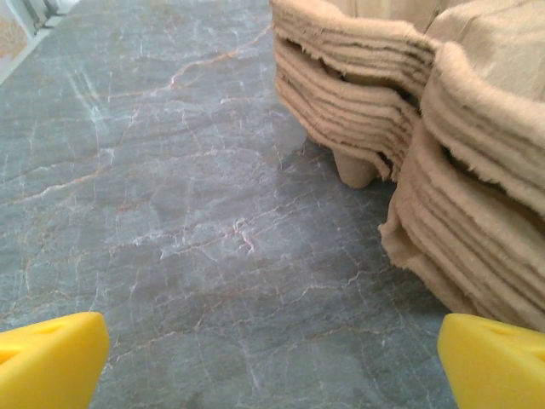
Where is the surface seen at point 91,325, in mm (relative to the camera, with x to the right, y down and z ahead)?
(-46, 31, 87)

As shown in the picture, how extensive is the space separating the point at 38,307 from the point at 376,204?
189 mm

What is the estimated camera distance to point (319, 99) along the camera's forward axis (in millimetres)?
146

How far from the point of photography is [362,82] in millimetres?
131

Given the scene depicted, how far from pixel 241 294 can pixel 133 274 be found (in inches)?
2.31

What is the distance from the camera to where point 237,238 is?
0.612ft

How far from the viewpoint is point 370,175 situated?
0.625ft

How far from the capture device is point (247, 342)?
15.4cm

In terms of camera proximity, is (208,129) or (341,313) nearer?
(341,313)

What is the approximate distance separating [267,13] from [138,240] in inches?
10.89

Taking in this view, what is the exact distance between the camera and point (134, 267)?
178mm

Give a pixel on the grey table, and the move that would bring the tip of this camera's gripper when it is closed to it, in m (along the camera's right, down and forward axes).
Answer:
(170, 213), offset (-0.059, -0.030, 0.104)

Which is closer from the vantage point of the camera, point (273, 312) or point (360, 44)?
point (360, 44)

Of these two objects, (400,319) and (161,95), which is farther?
(161,95)

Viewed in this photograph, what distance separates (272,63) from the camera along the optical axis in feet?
0.943

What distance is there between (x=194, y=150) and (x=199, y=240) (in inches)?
2.84

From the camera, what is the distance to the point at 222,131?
238mm

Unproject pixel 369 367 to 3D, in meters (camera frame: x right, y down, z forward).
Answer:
(0.044, 0.071, 0.146)
